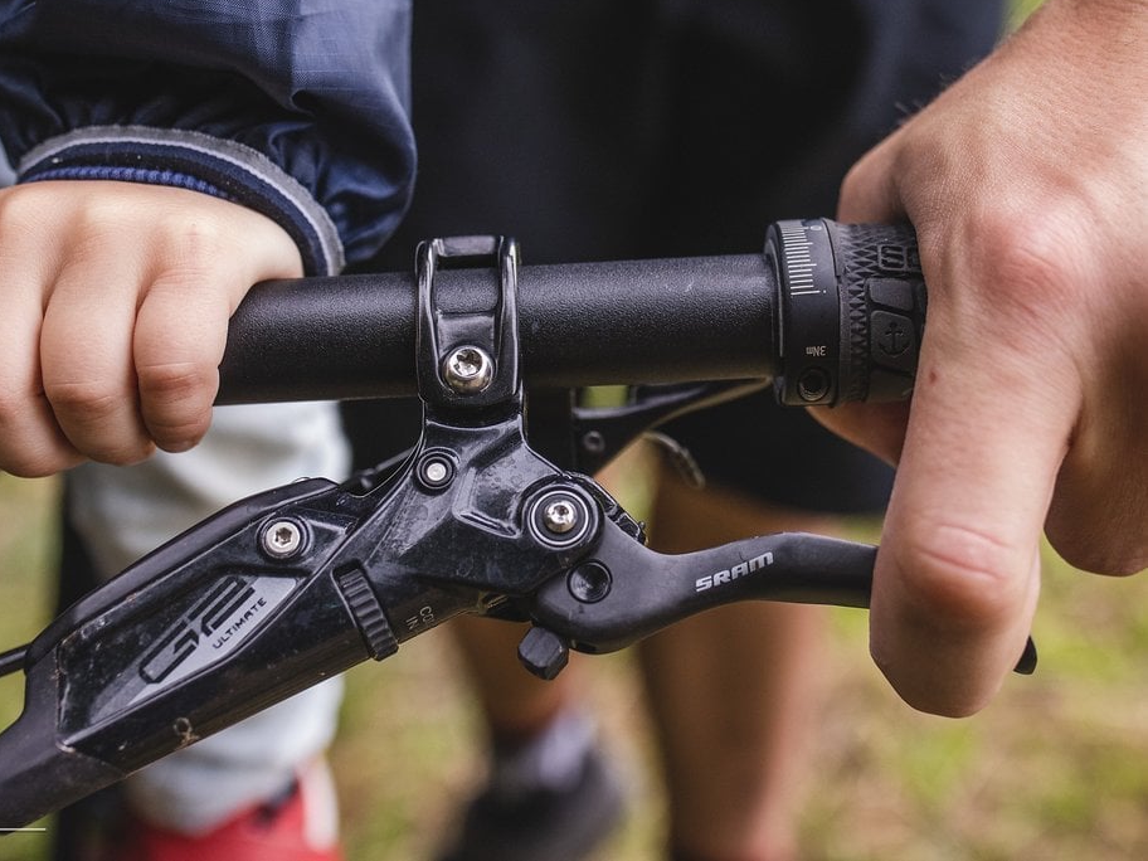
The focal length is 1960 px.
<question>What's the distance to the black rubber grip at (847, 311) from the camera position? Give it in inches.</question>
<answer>14in.</answer>
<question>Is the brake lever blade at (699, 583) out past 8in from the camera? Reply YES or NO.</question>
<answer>YES.</answer>
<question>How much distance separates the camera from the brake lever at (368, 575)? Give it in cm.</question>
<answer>34cm.</answer>
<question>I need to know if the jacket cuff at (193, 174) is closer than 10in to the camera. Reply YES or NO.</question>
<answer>NO.</answer>
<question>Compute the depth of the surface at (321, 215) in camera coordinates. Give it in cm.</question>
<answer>39cm.</answer>
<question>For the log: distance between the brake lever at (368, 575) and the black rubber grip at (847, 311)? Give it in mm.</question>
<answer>99mm.</answer>
